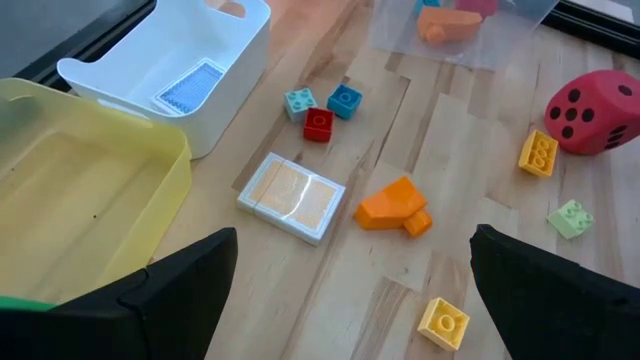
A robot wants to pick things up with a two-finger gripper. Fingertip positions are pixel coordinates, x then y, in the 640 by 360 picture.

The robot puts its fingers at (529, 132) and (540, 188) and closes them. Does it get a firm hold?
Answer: Yes

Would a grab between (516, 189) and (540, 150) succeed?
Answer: No

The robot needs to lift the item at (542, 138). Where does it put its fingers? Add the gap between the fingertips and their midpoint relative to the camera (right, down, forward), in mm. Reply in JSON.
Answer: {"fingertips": [[504, 141], [561, 175]], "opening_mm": 81, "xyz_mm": [271, -33, 415]}

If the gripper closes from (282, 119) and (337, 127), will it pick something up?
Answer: Yes

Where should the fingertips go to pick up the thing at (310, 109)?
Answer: [[274, 106], [340, 131]]

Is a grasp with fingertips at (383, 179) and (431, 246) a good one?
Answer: Yes

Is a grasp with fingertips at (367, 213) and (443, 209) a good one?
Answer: No

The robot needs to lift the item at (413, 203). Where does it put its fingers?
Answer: [[384, 178], [410, 252]]

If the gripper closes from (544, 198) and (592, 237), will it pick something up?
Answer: Yes

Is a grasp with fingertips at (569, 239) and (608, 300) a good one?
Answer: No

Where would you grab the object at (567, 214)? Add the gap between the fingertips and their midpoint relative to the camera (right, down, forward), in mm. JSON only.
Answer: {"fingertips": [[549, 195], [577, 250]], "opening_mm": 68, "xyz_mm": [279, 45, 372]}

